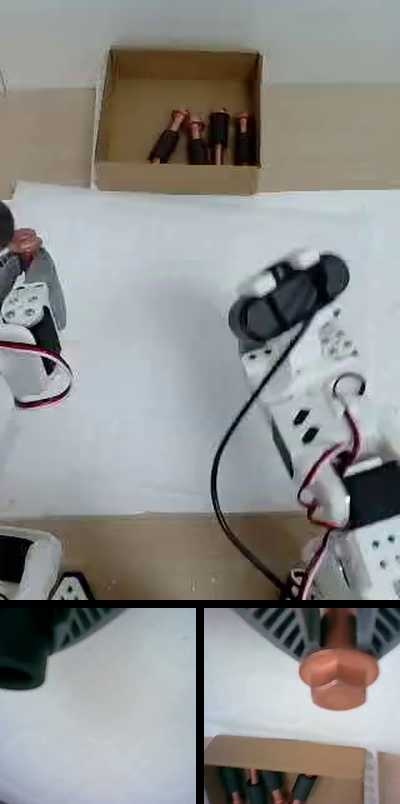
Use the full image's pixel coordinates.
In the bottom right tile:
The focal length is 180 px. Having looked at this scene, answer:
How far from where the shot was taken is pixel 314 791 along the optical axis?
0.862ft

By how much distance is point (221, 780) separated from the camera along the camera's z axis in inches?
9.51

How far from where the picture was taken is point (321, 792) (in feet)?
0.858

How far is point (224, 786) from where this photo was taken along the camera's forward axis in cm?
24.2

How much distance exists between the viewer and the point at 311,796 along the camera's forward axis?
26.2 centimetres

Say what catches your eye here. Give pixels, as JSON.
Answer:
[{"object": "bolt", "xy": [338, 675]}]
